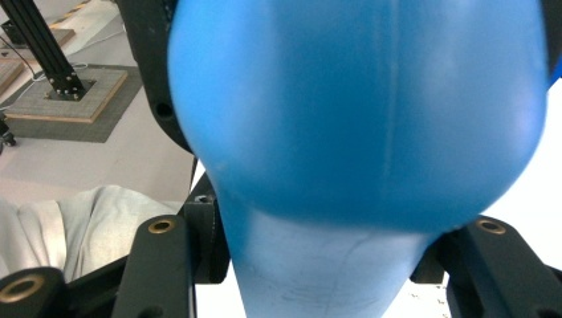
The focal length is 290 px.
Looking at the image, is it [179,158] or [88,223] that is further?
[179,158]

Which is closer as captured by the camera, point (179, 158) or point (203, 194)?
point (203, 194)

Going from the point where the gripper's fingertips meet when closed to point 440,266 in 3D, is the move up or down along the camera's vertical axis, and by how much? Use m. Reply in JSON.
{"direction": "down", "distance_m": 0.023}

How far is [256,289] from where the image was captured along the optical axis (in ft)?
0.263

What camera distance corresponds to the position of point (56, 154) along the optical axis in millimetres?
1218

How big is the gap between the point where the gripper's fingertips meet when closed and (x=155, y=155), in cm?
123.9

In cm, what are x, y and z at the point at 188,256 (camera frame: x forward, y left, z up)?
(6.1, 1.9, -2.1)

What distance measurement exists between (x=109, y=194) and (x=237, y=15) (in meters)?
0.474

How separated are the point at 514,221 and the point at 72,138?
154.2cm

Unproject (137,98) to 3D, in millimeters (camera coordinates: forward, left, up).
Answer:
(1482, 740, 310)

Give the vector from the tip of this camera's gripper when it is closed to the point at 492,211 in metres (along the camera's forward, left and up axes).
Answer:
(0.184, -0.211, -0.048)

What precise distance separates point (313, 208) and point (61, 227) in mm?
436

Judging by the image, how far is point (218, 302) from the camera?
0.231 meters

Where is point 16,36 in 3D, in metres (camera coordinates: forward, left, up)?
(1.573, 1.446, 0.670)

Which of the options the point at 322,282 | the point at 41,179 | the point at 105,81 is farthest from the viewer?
the point at 105,81

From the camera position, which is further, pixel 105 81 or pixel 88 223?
pixel 105 81

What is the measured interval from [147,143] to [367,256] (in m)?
1.359

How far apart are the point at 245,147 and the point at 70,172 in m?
1.395

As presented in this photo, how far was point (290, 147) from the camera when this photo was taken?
0.043 metres

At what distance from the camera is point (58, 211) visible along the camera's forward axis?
38.7 cm

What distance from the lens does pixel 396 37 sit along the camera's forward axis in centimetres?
3.7

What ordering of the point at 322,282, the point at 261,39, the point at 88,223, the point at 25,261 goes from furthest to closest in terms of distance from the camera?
the point at 88,223
the point at 25,261
the point at 322,282
the point at 261,39

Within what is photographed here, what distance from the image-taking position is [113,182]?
1.132 metres

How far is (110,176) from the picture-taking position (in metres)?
1.147

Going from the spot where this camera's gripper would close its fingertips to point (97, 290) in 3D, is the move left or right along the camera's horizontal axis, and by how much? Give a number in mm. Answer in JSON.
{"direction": "left", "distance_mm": 50}

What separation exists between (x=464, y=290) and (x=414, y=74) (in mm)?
57

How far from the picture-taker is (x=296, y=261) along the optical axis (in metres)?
0.061
